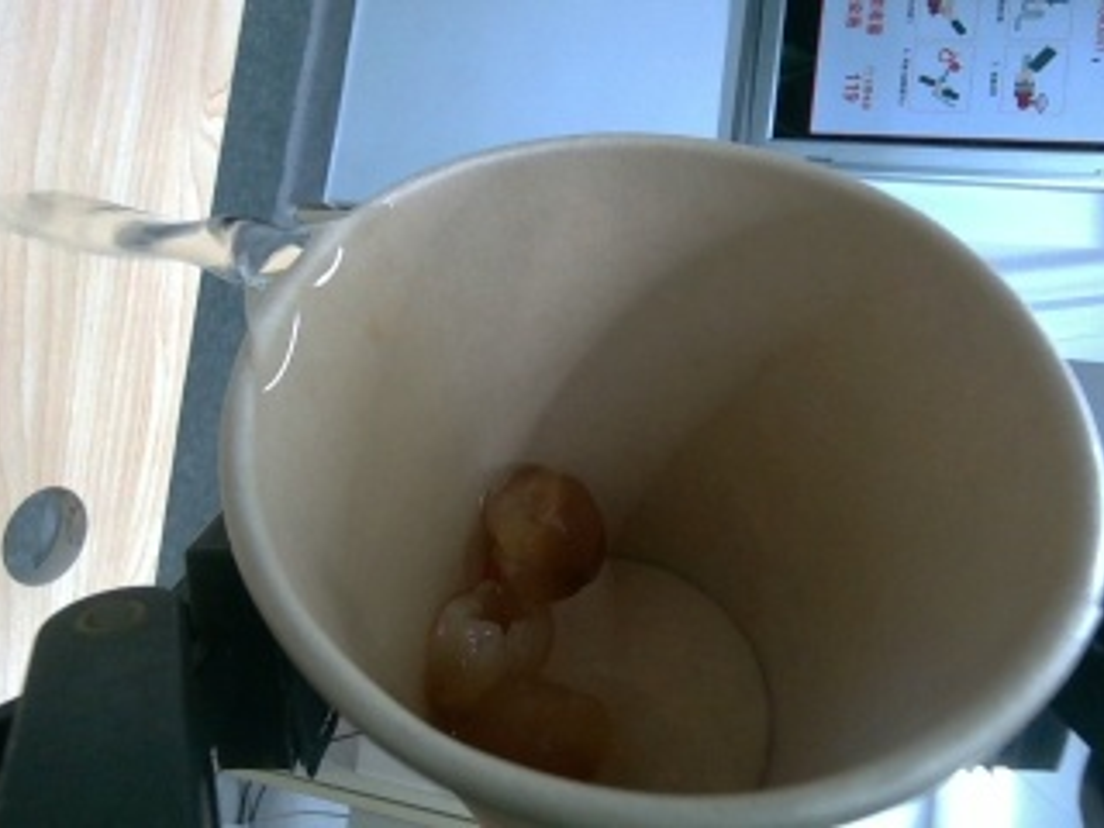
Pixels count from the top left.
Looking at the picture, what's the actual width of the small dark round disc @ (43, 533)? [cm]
4 centimeters
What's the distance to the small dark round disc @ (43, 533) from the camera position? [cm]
37 centimeters or so.
